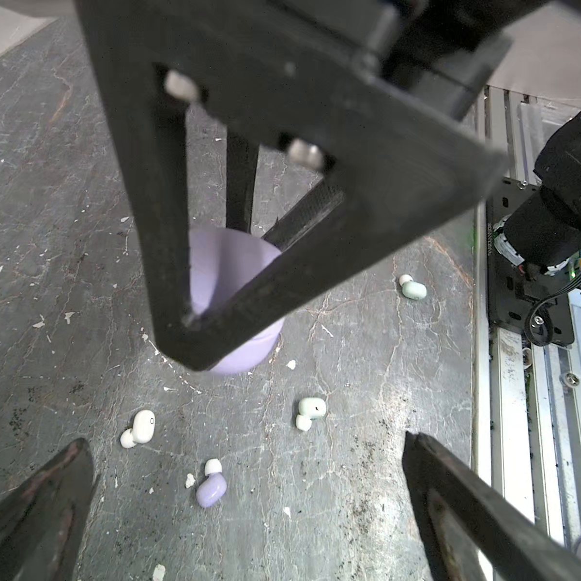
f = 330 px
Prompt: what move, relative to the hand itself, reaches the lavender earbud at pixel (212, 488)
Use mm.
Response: 26 left, 133 down and 76 forward

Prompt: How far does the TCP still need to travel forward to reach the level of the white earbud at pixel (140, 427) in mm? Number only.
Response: 106

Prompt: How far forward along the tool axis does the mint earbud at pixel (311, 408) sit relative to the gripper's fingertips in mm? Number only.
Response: 119

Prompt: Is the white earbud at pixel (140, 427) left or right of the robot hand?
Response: left

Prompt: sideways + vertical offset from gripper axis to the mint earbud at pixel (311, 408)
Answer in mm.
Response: 48 right and 110 down

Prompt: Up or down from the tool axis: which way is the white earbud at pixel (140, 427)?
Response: down

